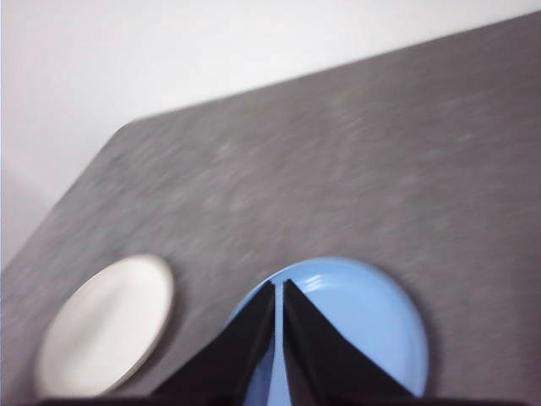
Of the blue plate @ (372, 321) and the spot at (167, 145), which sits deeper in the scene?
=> the spot at (167, 145)
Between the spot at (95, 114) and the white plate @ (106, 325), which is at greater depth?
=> the spot at (95, 114)
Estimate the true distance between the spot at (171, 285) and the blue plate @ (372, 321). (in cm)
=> 26.9 cm
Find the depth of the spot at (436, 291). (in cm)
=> 35.9 cm
